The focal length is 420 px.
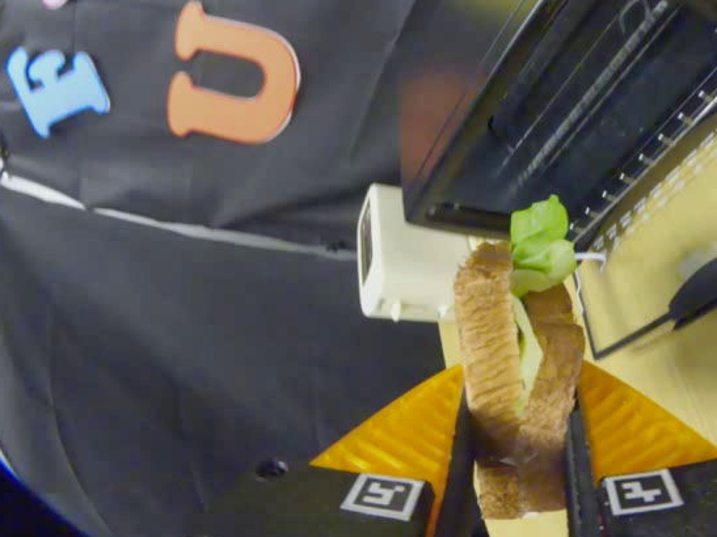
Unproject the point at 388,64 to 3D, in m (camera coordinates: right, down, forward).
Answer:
(0.031, -0.421, 0.693)

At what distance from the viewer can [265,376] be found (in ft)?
3.025

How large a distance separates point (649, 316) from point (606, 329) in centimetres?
5.8

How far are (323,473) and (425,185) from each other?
254mm

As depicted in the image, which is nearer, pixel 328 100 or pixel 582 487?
pixel 582 487

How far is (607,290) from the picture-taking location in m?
0.353

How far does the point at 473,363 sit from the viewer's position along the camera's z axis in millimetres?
116

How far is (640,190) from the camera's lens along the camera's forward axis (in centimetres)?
31.6

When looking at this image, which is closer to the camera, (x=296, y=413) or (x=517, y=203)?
(x=517, y=203)

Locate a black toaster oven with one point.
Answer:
[604, 51]

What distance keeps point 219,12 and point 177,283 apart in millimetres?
682

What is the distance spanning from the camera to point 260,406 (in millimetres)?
887

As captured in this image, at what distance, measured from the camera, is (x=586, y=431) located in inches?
3.41

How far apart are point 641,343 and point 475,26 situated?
33.5 cm

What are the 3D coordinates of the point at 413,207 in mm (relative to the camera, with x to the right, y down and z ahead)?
(42, -53, 318)

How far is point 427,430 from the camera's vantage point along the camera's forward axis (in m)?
0.105

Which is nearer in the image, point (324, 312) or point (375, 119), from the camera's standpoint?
point (375, 119)

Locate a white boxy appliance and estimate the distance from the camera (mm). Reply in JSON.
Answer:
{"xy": [397, 256], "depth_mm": 569}

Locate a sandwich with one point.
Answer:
(519, 371)

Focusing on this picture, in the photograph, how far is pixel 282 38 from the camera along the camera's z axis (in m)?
0.667
